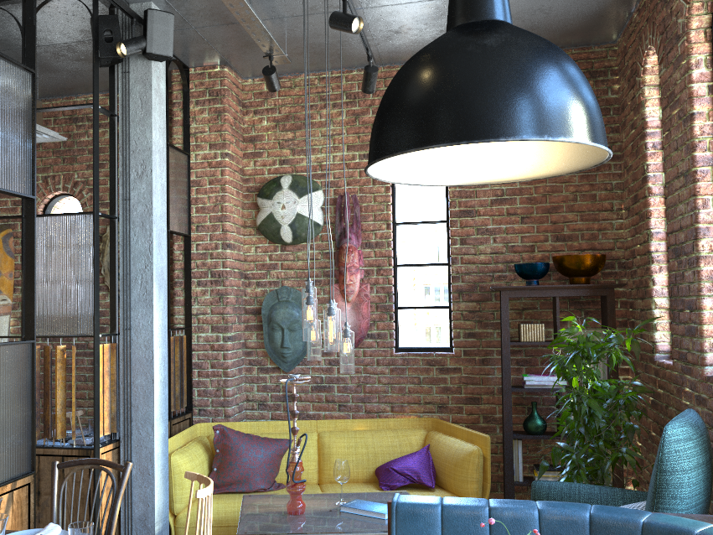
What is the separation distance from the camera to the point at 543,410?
5189 millimetres

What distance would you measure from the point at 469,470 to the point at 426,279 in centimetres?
148

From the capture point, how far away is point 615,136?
17.1 feet

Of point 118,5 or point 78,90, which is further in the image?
point 78,90

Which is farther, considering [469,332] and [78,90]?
[78,90]

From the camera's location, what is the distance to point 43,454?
3.83 meters

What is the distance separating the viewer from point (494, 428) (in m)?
5.23

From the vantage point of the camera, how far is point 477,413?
5.25m

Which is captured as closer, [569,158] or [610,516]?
[569,158]

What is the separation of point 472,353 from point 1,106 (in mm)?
3467

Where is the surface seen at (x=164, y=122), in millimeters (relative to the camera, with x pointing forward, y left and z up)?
(4278, 1135, 855)

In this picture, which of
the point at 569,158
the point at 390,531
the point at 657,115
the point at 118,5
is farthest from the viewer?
the point at 657,115

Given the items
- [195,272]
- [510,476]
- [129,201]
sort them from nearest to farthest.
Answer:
[129,201], [510,476], [195,272]

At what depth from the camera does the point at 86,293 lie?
3.86m

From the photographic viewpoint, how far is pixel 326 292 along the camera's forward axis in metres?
5.45

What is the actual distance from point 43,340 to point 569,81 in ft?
17.3

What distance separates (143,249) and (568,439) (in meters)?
2.56

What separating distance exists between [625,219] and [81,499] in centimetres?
381

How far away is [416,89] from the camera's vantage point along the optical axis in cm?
152

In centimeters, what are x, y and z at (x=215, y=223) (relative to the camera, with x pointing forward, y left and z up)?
(524, 101, 32)

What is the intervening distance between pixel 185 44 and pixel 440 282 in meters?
2.44

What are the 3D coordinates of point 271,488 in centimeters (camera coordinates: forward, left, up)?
(469, 54, -141)

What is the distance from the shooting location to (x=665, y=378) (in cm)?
419
